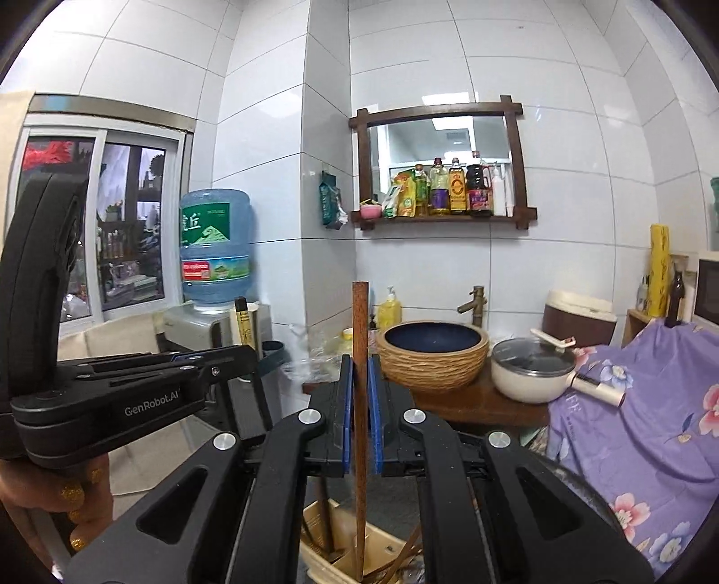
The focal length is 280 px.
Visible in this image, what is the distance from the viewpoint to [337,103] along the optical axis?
1.022m

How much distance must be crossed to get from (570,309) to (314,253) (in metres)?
0.899

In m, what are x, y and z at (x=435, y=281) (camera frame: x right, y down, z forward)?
(0.317, -0.036, 1.123)

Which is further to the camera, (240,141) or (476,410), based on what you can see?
(240,141)

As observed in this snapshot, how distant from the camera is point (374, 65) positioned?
104.8cm

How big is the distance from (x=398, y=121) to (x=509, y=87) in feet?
1.803

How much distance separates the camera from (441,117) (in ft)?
3.221

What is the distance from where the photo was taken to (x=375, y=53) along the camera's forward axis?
1030mm

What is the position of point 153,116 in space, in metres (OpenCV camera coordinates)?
(-0.803, -0.677, 0.689)

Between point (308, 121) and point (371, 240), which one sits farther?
point (371, 240)

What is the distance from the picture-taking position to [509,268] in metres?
0.989

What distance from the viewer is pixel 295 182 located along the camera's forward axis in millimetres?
858

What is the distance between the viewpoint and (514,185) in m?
0.902

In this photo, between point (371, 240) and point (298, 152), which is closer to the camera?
point (298, 152)

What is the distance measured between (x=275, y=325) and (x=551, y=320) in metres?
0.986

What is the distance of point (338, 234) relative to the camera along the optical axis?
3.614ft

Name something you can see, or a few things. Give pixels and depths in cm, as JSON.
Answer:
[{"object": "brown wooden chopstick", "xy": [360, 323], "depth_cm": 12.1}]

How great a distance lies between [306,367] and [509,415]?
2.167 feet
